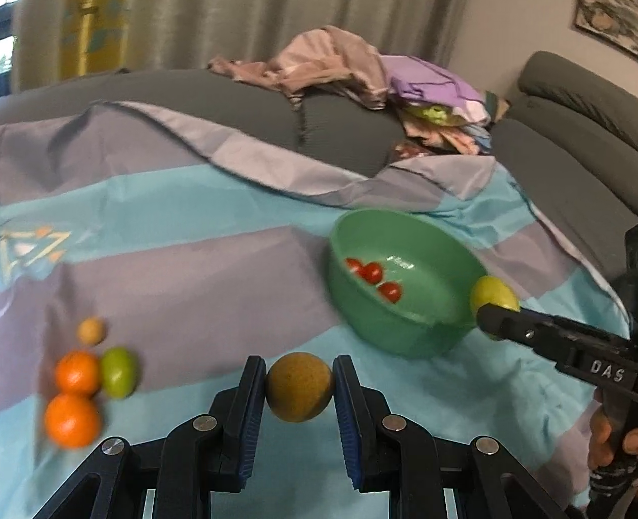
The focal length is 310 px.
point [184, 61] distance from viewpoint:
0.770 metres.
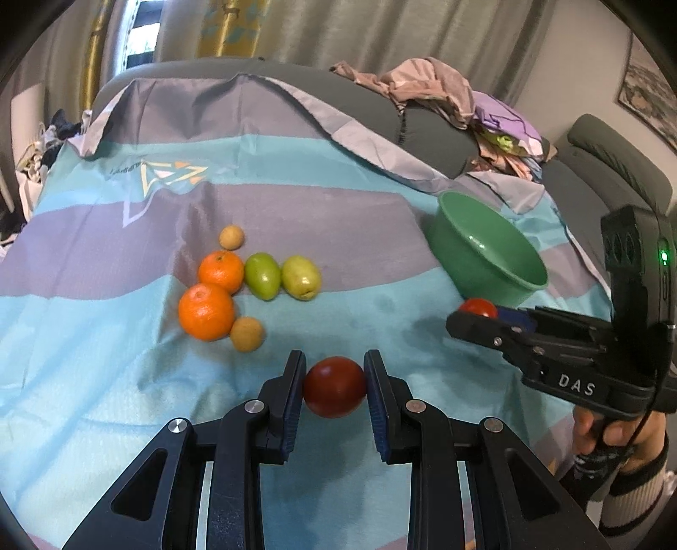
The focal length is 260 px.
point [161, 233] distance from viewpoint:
0.227 metres.
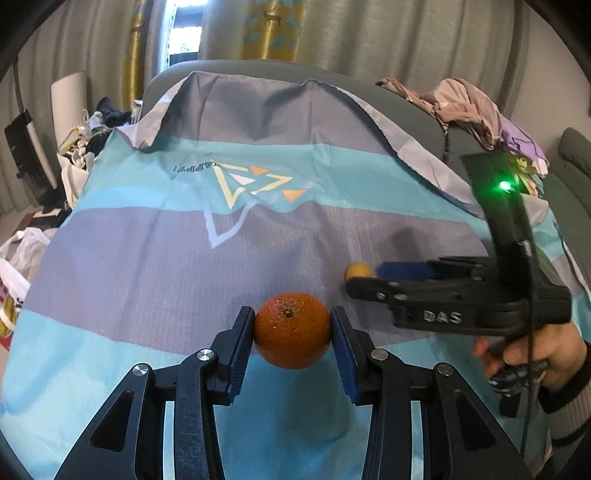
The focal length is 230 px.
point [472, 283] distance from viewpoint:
0.101 metres.
